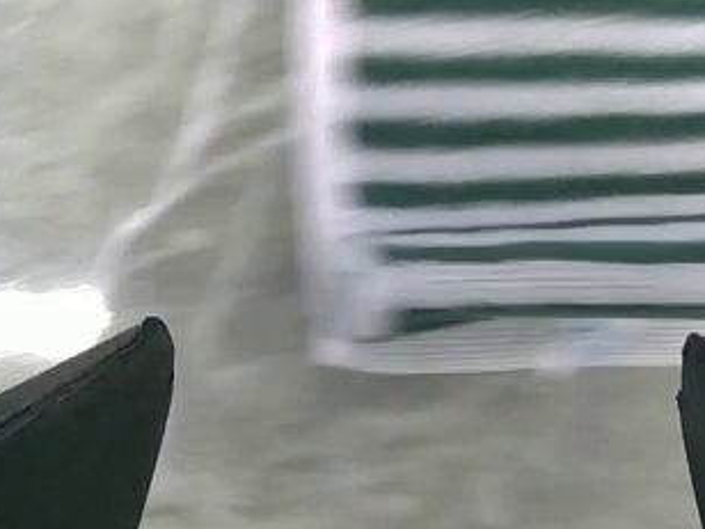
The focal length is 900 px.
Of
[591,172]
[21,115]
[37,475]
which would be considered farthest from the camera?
[591,172]

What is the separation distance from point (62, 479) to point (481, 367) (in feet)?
0.54

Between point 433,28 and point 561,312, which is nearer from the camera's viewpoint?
point 433,28

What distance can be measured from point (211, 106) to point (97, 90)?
0.03 metres

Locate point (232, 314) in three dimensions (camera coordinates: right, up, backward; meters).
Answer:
(-0.032, -0.013, -0.247)

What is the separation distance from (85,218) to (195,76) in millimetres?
46

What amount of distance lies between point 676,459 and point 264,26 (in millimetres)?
181

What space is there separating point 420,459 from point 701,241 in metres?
0.11

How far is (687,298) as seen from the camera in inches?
10.42

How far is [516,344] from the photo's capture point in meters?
0.26

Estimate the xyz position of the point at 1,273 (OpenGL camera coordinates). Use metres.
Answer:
(-0.087, -0.002, -0.236)

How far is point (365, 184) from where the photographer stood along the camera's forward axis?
0.24 m

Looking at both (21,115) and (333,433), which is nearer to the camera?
(21,115)

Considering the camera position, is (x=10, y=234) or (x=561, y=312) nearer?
(x=10, y=234)

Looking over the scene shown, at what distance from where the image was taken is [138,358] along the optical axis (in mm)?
139

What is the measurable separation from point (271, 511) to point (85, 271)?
3.35 inches

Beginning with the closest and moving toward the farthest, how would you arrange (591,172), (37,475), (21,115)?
1. (37,475)
2. (21,115)
3. (591,172)

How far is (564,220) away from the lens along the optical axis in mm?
254

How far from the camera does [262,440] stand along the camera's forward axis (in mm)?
256

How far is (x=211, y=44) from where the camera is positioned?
0.23 meters

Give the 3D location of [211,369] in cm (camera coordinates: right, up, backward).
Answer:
(-3.7, -2.8, -24.9)

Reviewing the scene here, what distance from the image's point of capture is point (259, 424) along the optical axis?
0.26 m

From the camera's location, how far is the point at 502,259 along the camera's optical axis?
0.25m
